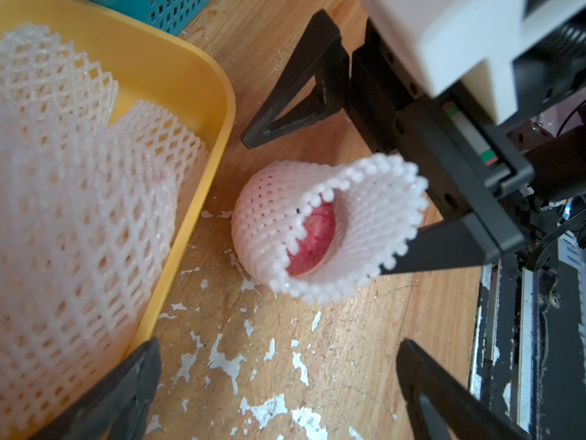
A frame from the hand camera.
How far back from the lens is the yellow tray at <215, 88>?
16.6 centimetres.
Is the surface at <531, 16> nearer the camera than the surface at <333, 381> is?
Yes.
Which has more distance from the camera: the surface at <226, 45> or the surface at <370, 371>?
The surface at <226, 45>.
What distance is there between the yellow tray at <215, 88> and the surface at <226, 45>?
12.9 centimetres.
Measure how far the surface at <333, 381> and the surface at <370, 371> are from each other.
3.1 centimetres.
